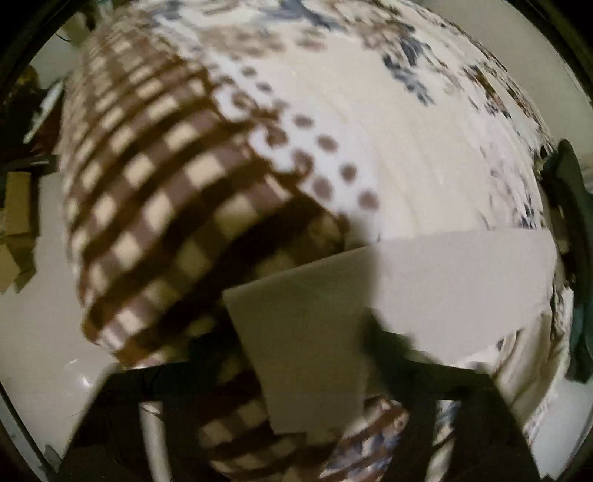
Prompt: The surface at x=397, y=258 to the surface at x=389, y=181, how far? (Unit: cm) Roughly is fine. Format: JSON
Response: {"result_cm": 4}

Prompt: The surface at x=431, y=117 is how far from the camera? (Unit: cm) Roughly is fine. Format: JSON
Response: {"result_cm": 15}

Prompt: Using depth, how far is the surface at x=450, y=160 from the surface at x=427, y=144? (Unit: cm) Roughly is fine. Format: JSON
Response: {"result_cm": 3}

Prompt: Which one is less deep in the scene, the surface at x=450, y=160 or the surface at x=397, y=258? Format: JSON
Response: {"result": "surface at x=397, y=258"}

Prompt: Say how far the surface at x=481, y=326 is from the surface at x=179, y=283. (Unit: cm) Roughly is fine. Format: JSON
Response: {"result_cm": 21}

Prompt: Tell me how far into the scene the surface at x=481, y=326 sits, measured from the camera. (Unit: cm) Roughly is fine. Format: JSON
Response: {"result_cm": 13}

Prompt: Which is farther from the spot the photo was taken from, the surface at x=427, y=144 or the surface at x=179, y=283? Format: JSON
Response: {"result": "surface at x=427, y=144"}

